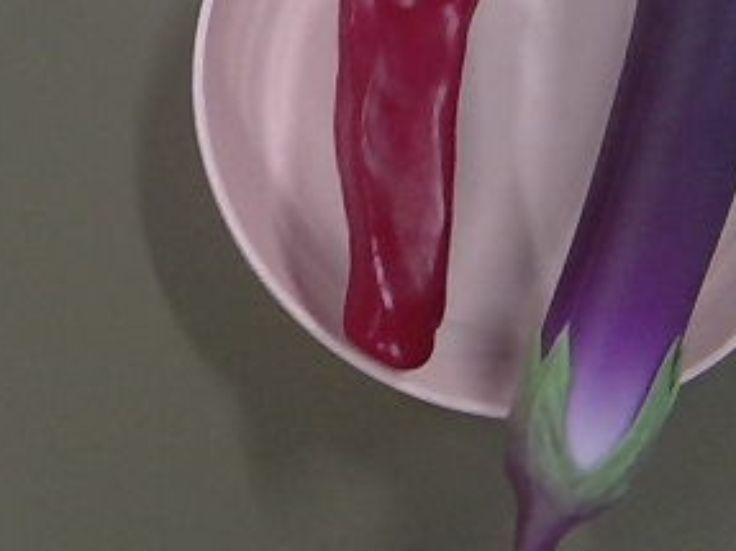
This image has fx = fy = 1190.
Query: Give the 3D distance separating the point at (247,475) and the point at (350,106).
a) 5.8 centimeters b) 8.3 centimeters c) 4.0 centimeters d) 11.9 centimeters
Result: d
Query: Please estimate how far the point at (688,270) lies from the point at (139,147).
a) 8.2 centimeters b) 32.5 centimeters c) 16.3 centimeters
Result: c
Query: Distance of the point at (688,270) from the lens?
a) 24.0 centimeters b) 33.6 centimeters c) 12.2 centimeters d) 17.1 centimeters
Result: b
Query: Please tell me the depth of the point at (247,475) as seen from the camera.
a) 37.4 centimeters b) 19.4 centimeters
Result: a
Query: If I'm looking through this camera, how far away is the point at (350,106)?
a) 278.1 centimeters b) 141.2 centimeters c) 71.7 centimeters d) 36.4 centimeters
Result: d
